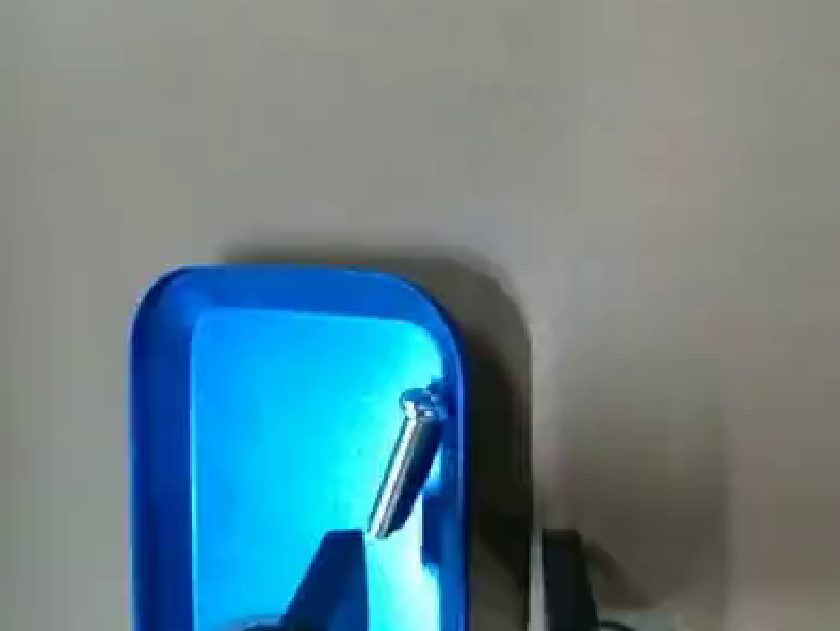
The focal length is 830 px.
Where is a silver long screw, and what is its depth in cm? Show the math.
Pixel: (401, 459)
Edge pixels: (388, 538), (428, 388)
Size in pixels = √((428 - 388)² + (538 - 388)²) = 155 px
Real size ≈ 3.2 cm
Distance from the camera = focal length · real size / size in pixels = 830 · 3.2 / 155 = 17.1 cm
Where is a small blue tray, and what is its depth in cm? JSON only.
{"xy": [278, 403], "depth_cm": 18.7}
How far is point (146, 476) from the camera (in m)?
0.192
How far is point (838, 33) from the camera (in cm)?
13.5
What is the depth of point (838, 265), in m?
0.137
